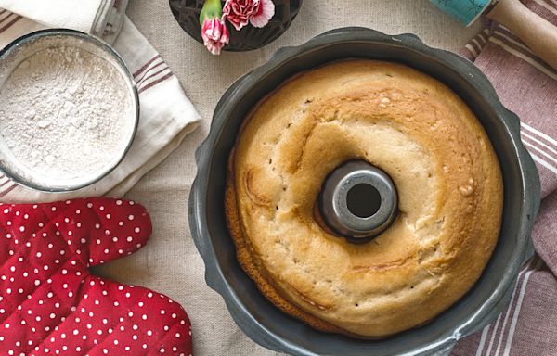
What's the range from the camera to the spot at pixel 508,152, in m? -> 0.850 metres.
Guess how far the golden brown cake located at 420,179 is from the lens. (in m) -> 0.829 metres.
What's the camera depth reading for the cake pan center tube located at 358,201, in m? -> 0.867 metres.
